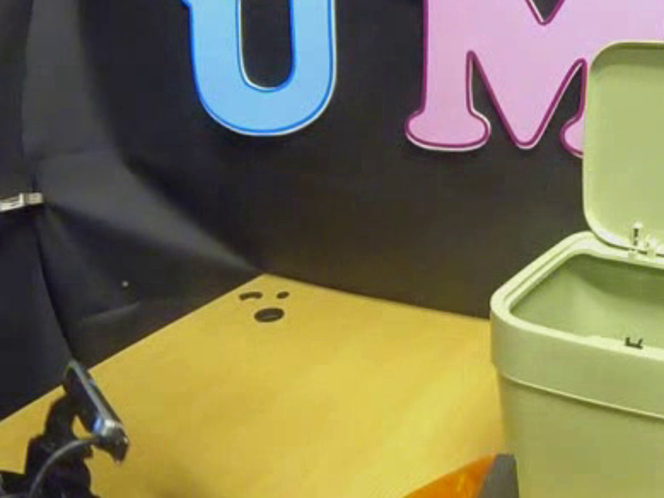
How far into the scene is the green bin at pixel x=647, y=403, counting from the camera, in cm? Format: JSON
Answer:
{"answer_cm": 25.8}
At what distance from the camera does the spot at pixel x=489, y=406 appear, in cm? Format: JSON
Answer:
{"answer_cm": 64.0}
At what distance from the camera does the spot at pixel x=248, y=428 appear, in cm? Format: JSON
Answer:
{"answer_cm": 68.1}
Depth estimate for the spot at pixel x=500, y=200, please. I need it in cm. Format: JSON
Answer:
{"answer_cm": 67.4}
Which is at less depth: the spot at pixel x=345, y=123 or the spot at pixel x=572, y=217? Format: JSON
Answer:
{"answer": "spot at pixel x=572, y=217"}
